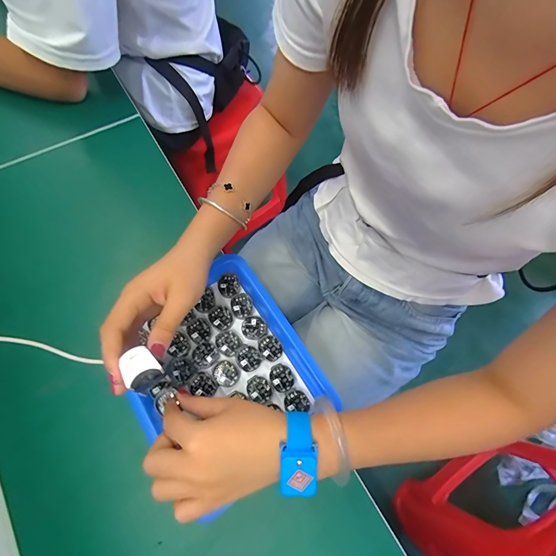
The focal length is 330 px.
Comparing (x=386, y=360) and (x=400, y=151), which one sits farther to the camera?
(x=386, y=360)

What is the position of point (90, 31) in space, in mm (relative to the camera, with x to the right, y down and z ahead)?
(-224, -294, 399)

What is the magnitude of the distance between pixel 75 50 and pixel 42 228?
0.239 m

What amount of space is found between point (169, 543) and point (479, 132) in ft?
1.344

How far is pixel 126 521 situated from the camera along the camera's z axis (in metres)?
0.314

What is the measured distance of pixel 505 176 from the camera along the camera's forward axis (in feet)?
0.638

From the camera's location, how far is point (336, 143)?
2.545 feet

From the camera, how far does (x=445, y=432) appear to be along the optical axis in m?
0.266

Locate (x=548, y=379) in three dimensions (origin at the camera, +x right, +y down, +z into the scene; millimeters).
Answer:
(193, 73, 239)

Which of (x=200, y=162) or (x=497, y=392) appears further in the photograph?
(x=200, y=162)

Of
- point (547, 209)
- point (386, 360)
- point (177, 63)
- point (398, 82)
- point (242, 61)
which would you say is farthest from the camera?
point (242, 61)

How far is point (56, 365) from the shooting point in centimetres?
35.3

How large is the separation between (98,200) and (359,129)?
41.8 centimetres

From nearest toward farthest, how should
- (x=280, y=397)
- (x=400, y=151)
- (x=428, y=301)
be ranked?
(x=400, y=151), (x=280, y=397), (x=428, y=301)

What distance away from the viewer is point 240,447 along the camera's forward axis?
0.826 ft

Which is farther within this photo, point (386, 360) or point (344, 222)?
point (386, 360)

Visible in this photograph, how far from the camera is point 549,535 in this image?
0.561 metres

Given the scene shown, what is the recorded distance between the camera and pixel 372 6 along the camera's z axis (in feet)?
0.666

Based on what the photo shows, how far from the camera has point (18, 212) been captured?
1.529 ft

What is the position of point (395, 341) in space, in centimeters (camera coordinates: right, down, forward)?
(16.9, 9.2, 48.1)

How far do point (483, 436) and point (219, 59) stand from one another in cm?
73.8

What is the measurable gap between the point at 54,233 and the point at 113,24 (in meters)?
0.295

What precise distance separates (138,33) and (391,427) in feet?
2.206
